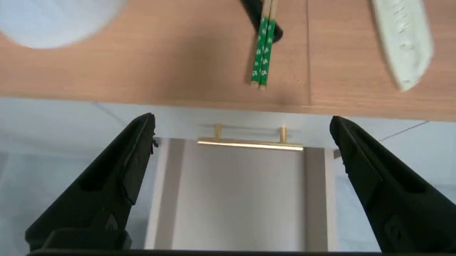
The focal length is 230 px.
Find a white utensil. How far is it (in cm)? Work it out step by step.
Pixel: (403, 43)
Endpoints: (382, 47), (431, 34)
Apparent span = sqrt((431 - 382)^2 + (47 - 34)^2) = 51 px
Physical span: about 4.8 cm
Depth = focal length * physical span / apparent span = 230 * 4.8 / 51 = 21.6 cm
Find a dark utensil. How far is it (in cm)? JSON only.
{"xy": [258, 20], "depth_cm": 25.3}
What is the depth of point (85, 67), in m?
0.253
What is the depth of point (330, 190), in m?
0.458
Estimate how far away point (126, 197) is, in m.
0.090
